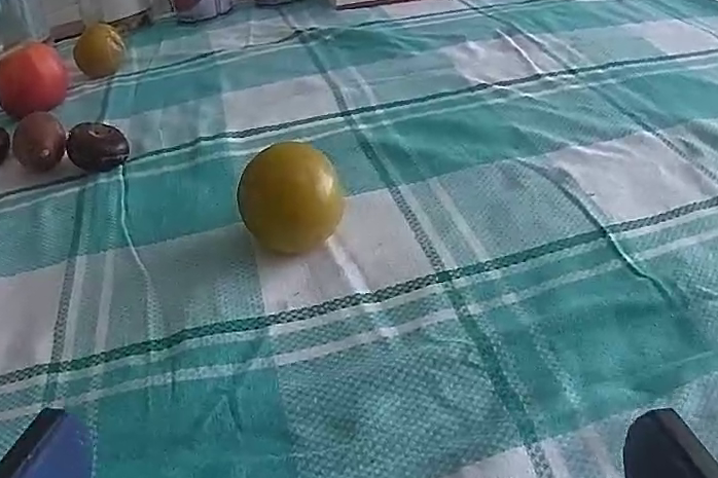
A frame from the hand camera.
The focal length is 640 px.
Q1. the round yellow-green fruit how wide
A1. Maybe 4.8 centimeters.

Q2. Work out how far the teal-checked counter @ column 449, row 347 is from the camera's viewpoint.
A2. Depth: 23.9 centimeters.

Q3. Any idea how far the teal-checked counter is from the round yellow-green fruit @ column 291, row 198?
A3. Close to 9.6 centimeters.

